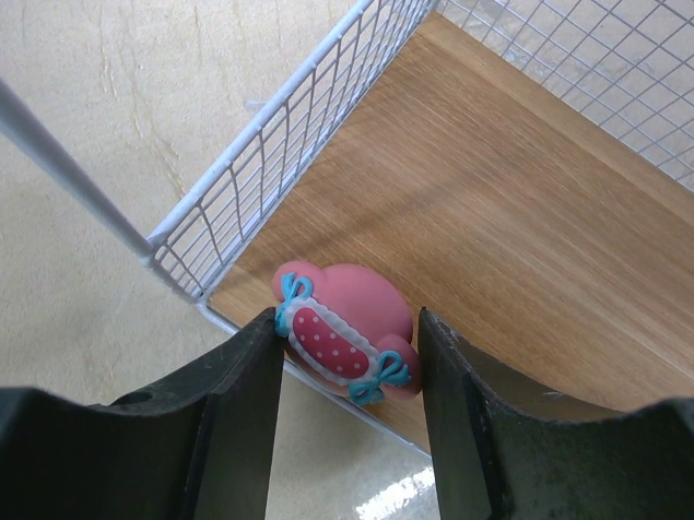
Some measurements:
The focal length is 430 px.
Prompt: How far off is point (162, 28) from whoever took this picture?
a) 12.1 cm
b) 37.1 cm
c) 21.2 cm
Response: c)

Prompt: How far off is point (373, 189) from whoever took this picture?
a) 19.5 cm
b) 6.5 cm
c) 11.3 cm
d) 3.8 cm
Response: a)

Prompt: How far off is point (206, 111) from whoever took this picture?
a) 20.5 cm
b) 44.2 cm
c) 9.5 cm
Response: a)

Prompt: How far off is point (668, 279) from whoever took this picture?
a) 21.1 cm
b) 29.7 cm
c) 10.6 cm
d) 15.0 cm
Response: a)

Prompt: How far off is point (318, 61) from whoever took this picture?
a) 20.2 cm
b) 7.6 cm
c) 33.1 cm
d) 12.4 cm
Response: d)

Prompt: How far off is point (297, 48) from whoever took this picture?
a) 22.2 cm
b) 10.8 cm
c) 2.6 cm
d) 5.3 cm
Response: a)

Prompt: For this image, determine the depth of point (672, 92).
a) 19.5 cm
b) 37.8 cm
Response: a)

